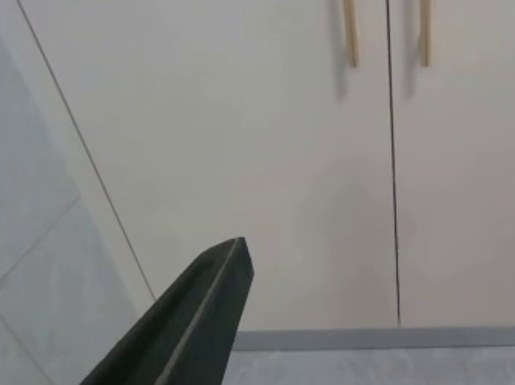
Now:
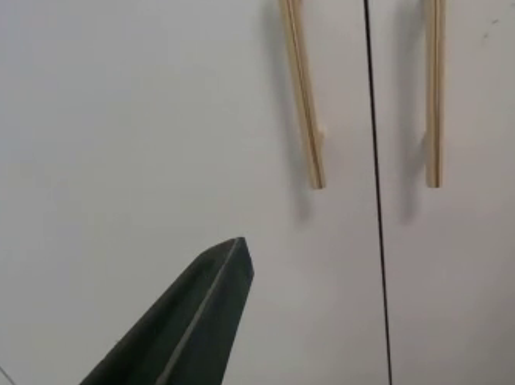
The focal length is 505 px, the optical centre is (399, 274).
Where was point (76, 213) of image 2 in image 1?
[201, 86]
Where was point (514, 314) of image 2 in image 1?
[479, 173]
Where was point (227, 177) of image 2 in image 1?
[298, 63]
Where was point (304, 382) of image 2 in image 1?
[335, 230]
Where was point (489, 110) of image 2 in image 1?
[457, 19]
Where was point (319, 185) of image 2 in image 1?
[355, 66]
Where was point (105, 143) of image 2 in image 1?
[227, 37]
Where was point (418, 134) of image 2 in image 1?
[415, 35]
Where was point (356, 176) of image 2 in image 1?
[377, 63]
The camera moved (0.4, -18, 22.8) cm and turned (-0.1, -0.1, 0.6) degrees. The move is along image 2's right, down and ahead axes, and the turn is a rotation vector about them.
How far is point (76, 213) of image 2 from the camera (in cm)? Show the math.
Same point in image 1: (201, 86)
Lens distortion: small
With the camera's turn undone = (201, 86) rotated by (0.1, 0.1, -0.6) degrees = (200, 87)
Parallax in y = 87 - 213 = -126 px
Pixels from centre = 87 - 274 = -187 px
Depth = (focal length * move down - pixels from centre * move ahead) / parallax = (505 * (-18) - (-187) * 22.8) / (-126) = (-9090 - (-4263.6)) / (-126) = -4826.4 / (-126) = 38.3 cm
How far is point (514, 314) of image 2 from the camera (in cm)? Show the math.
Same point in image 1: (479, 173)
Lens distortion: small
With the camera's turn undone = (479, 173) rotated by (0.1, 0.1, -0.6) degrees = (479, 171)
Parallax in y = 171 - 314 = -143 px
Pixels from centre = 171 - 274 = -103 px
Depth = (focal length * move down - pixels from centre * move ahead) / parallax = (505 * (-18) - (-103) * 22.8) / (-143) = (-9090 - (-2348.4)) / (-143) = -6741.6 / (-143) = 47.1 cm
